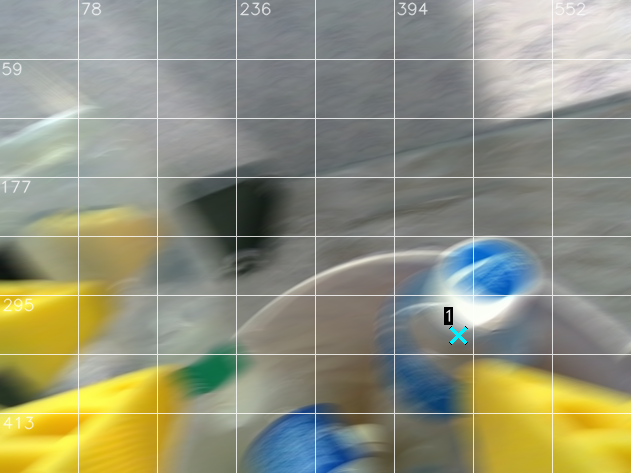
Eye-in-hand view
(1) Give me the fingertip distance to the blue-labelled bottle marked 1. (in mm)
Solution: 87
